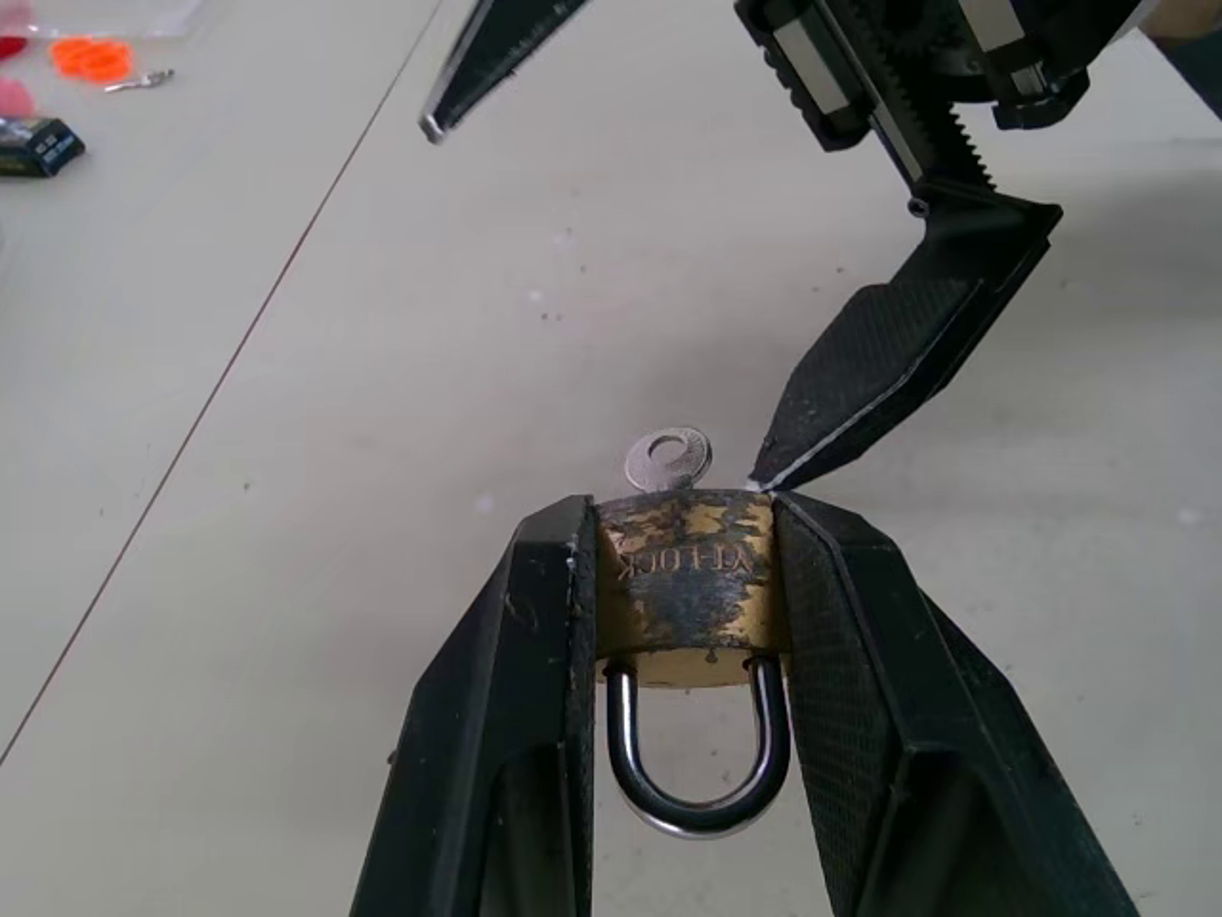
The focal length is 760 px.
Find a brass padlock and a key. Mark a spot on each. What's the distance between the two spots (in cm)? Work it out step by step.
Brass padlock: at (684, 583), depth ≈ 9.0 cm
Key: at (669, 461), depth ≈ 10.7 cm
Gap across the image ≈ 1.5 cm
Depth gap = 10.7 - 9.0 = 1.7 cm
Distance = √(gap across the image² + depth gap²) = √(1.5² + 1.7²) = 2.3 cm
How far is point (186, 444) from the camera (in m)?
0.219
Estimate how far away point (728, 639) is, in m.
0.086
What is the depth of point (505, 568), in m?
0.079
